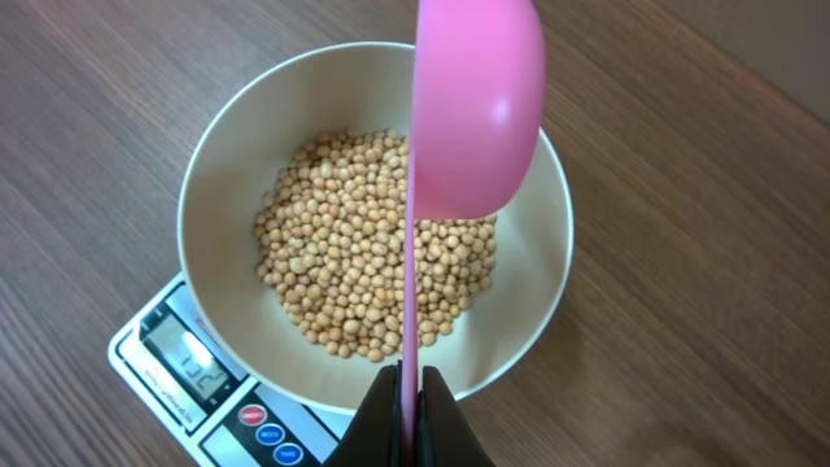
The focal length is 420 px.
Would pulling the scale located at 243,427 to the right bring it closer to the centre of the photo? Yes.
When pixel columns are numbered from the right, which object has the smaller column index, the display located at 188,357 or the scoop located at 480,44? The scoop.
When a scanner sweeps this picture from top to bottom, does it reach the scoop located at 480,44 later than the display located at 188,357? No.
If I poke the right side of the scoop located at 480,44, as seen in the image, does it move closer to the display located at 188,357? Yes.
